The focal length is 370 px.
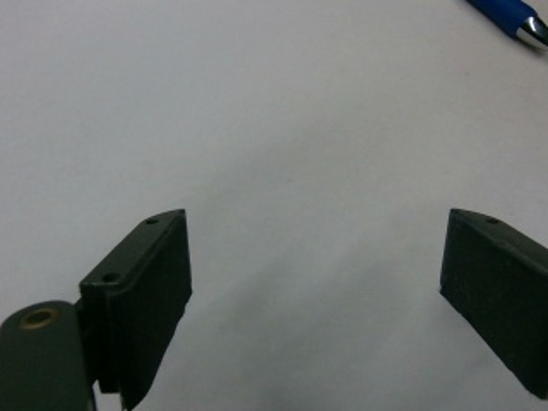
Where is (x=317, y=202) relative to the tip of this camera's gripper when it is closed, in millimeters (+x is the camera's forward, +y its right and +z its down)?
(26, 3, -9)

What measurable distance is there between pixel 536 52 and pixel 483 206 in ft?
0.274

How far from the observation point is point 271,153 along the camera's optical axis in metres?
0.152

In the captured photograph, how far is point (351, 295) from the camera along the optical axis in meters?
0.122

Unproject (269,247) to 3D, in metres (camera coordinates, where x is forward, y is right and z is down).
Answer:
(0.134, -0.001, 0.015)

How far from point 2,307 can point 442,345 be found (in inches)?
6.02

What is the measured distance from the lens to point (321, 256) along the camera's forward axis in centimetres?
12.9

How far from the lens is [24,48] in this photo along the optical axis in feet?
0.669

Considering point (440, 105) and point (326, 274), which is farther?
point (440, 105)

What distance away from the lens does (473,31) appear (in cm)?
16.7

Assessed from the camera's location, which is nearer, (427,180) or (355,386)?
(355,386)

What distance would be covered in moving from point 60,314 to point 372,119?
12.9 centimetres

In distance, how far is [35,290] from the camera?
5.47 inches

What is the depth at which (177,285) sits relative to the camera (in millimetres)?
88

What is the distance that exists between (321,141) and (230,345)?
3.32 inches

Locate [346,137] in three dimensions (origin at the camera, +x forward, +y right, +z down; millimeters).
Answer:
(150, 30, -27)

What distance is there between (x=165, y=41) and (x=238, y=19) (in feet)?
0.130

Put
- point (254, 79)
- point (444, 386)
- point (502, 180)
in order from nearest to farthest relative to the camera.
point (444, 386) < point (502, 180) < point (254, 79)

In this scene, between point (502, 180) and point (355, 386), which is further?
point (502, 180)

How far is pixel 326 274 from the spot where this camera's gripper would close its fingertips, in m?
0.021

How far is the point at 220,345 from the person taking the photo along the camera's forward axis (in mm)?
121

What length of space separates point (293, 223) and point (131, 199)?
6.7 centimetres

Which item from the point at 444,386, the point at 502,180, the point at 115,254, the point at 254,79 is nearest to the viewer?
the point at 115,254

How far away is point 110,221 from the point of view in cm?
14.8

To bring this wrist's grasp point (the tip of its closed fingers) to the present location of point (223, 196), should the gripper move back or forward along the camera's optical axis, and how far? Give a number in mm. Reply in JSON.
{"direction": "forward", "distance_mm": 33}

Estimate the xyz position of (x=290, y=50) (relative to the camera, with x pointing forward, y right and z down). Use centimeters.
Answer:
(17.7, 0.8, -7.4)

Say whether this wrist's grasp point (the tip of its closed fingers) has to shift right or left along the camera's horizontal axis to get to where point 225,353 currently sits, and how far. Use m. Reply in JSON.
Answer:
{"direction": "left", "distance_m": 0.029}
